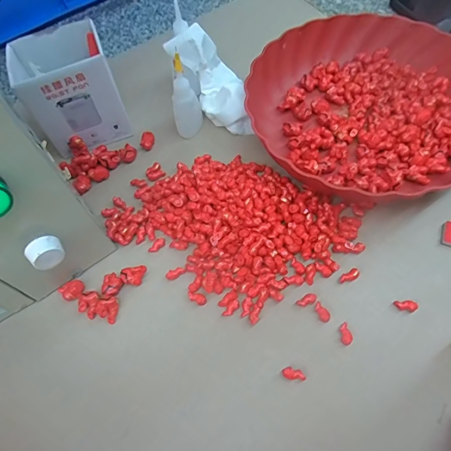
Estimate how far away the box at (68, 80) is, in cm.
38.5
